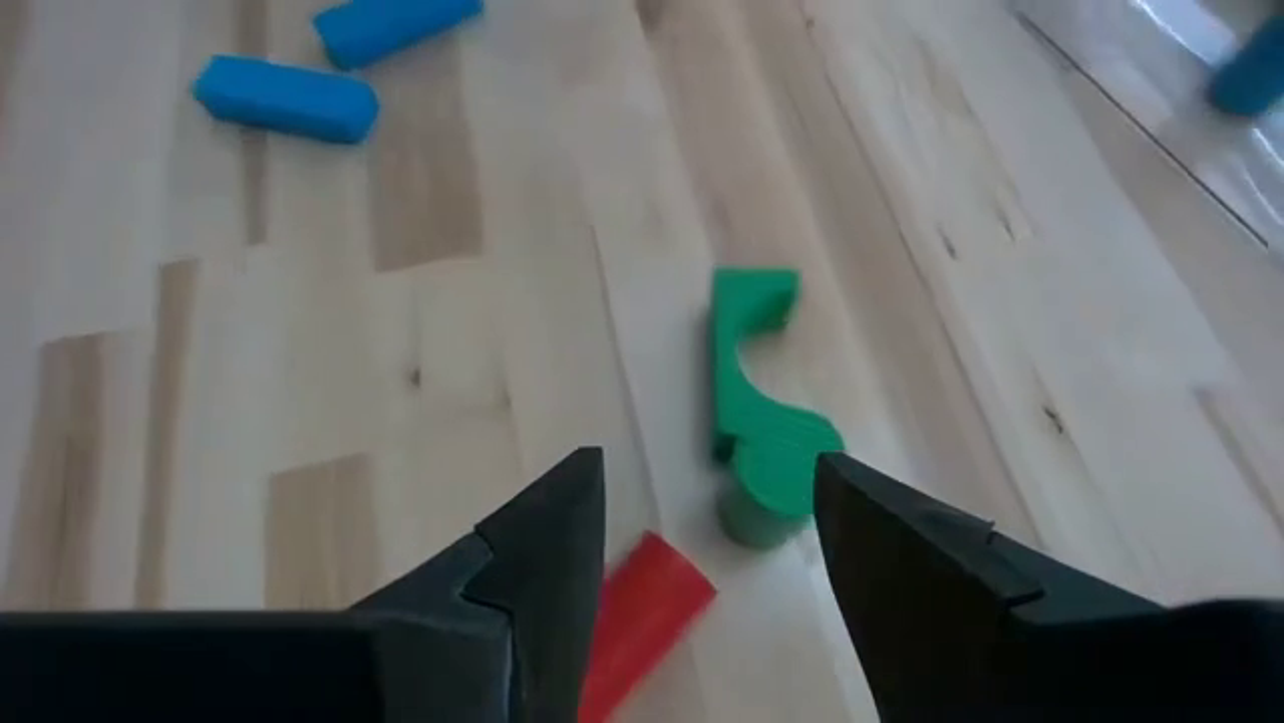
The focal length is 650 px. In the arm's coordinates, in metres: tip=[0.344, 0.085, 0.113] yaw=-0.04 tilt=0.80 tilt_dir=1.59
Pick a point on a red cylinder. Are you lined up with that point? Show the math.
Red cylinder: at (657, 593)
Where the gripper would land if it went straight down: (708, 570)
Offset right in the image ≈ -0.016 m
Offset up in the image ≈ -0.011 m
Image right, in the arm's axes = (cos(yaw), sin(yaw)) = (cos(-0.04), sin(-0.04)) = (0.999, -0.040)
Image up, in the arm's axes = (-sin(yaw), cos(yaw)) = (0.040, 0.999)
Move = offset right × image right + offset up × image up = -0.016 × (0.999, -0.040) + (-0.011) × (0.040, 0.999) = (-0.016, -0.010) m
Target = tip + move = (0.344, 0.085) + (-0.016, -0.010) = (0.328, 0.075) m
Distance to move = √((-0.016)² + (-0.010)²) = 0.019 m
Lined up (within 0.02 m)? 0.019 < 0.02, so yes
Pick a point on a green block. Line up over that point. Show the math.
Green block: at (773, 434)
Where the gripper would land if it went straight down: (708, 570)
Offset right in the image ≈ 0.017 m
Offset up in the image ≈ 0.026 m
Image right, in the arm's axes = (cos(yaw), sin(yaw)) = (cos(-0.04), sin(-0.04)) = (0.999, -0.040)
Image up, in the arm's axes = (-sin(yaw), cos(yaw)) = (0.040, 0.999)
Move = offset right × image right + offset up × image up = 0.017 × (0.999, -0.040) + 0.026 × (0.040, 0.999) = (0.018, 0.025) m
Target = tip + move = (0.344, 0.085) + (0.018, 0.025) = (0.362, 0.110) m
Distance to move = √(0.018² + 0.025²) = 0.031 m
Lined up already (within 0.02 m)? 0.031 ≥ 0.02, so no
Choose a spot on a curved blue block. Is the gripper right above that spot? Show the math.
Curved blue block: at (301, 101)
Where the gripper would land if it went straight down: (708, 570)
Offset right in the image ≈ -0.169 m
Offset up in the image ≈ 0.188 m
Image right, in the arm's axes = (cos(yaw), sin(yaw)) = (cos(-0.04), sin(-0.04)) = (0.999, -0.040)
Image up, in the arm's axes = (-sin(yaw), cos(yaw)) = (0.040, 0.999)
Move = offset right × image right + offset up × image up = -0.169 × (0.999, -0.040) + 0.188 × (0.040, 0.999) = (-0.161, 0.195) m
Target = tip + move = (0.344, 0.085) + (-0.161, 0.195) = (0.183, 0.280) m
Distance to move = √((-0.161)² + 0.195²) = 0.253 m
Lined up (within 0.02 m)? 0.253 ≥ 0.02, so no
